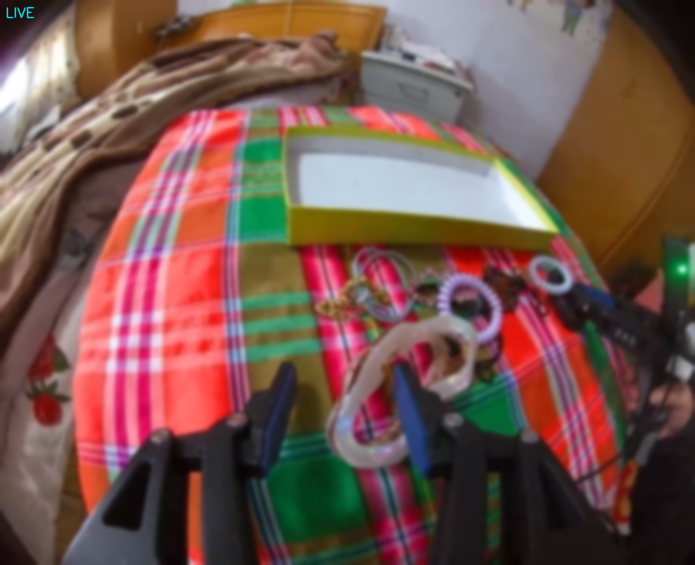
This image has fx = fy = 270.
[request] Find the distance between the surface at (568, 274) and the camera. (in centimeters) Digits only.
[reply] 19.7
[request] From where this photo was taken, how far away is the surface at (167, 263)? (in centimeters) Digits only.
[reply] 15.5
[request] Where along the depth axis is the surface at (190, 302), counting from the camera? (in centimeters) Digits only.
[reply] 14.4
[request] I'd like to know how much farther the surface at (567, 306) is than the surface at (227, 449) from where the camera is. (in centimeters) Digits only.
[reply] 12.5
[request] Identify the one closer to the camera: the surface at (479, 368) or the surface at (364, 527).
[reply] surface at (364, 527)
